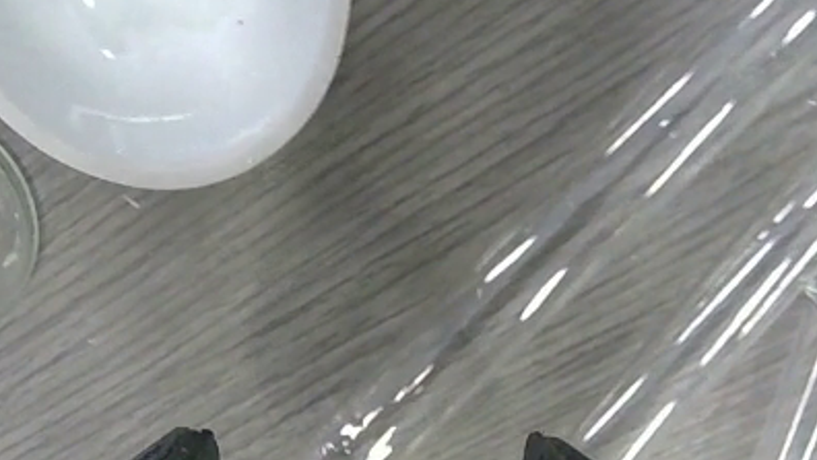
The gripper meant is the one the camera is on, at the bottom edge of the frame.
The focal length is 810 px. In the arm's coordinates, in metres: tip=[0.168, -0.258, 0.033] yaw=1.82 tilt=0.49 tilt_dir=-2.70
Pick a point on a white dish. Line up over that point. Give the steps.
White dish: at (139, 5)
Where the gripper would land: (378, 394)
Error right in the image ≈ -0.037 m
Error up in the image ≈ 0.074 m
Image right, in the arm's axes = (cos(yaw), sin(yaw)) = (cos(1.82), sin(1.82)) = (-0.247, 0.969)
Image up, in the arm's axes = (-sin(yaw), cos(yaw)) = (-0.969, -0.247)
Move = error right * image right + error up * image up = -0.037 * (-0.247, 0.969) + 0.074 * (-0.969, -0.247) = (-0.063, -0.054) m
Goal = tip + move = (0.168, -0.258) + (-0.063, -0.054) = (0.105, -0.312) m
Length of the move = sqrt((-0.063)^2 + (-0.054)^2) = 0.083 m
Already lined up (within 0.02 m)? 0.083 >= 0.02, so no
